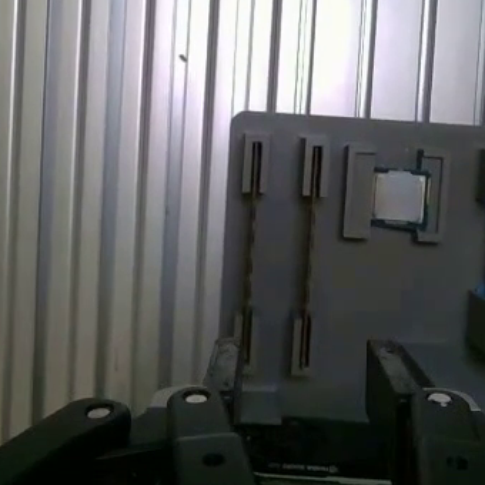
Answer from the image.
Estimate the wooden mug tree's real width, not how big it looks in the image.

Not in view.

